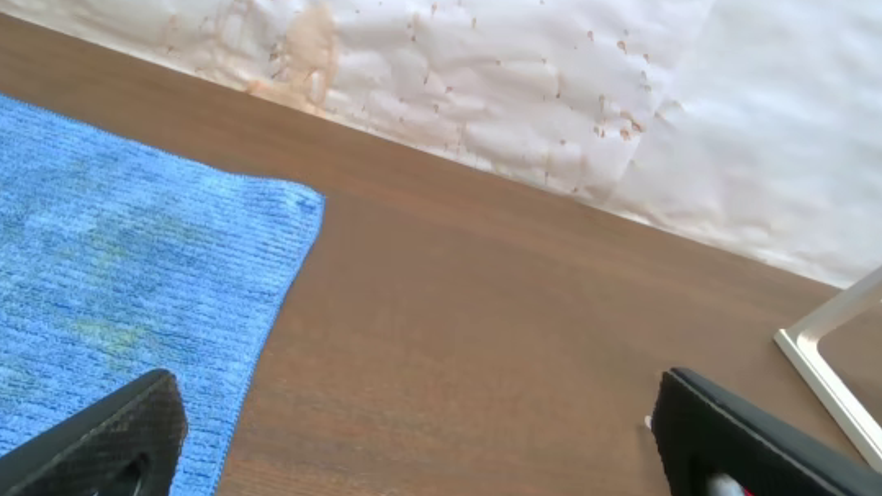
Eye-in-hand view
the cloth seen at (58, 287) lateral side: left
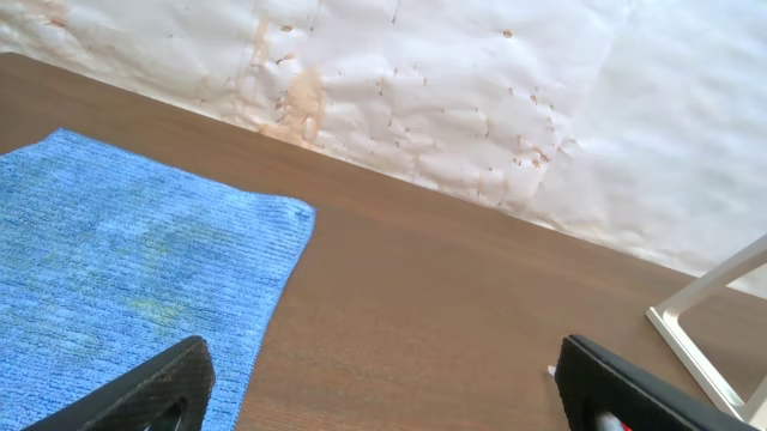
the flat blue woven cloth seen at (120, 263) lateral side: left
